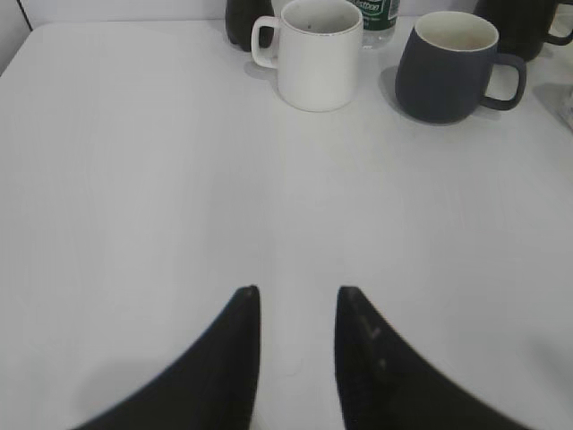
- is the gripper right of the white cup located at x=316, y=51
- No.
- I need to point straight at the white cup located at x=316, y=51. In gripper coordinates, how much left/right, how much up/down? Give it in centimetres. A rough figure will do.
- Right by 2 cm; up by 6 cm.
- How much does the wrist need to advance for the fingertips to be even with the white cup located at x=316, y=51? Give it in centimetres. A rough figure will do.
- 35 cm.
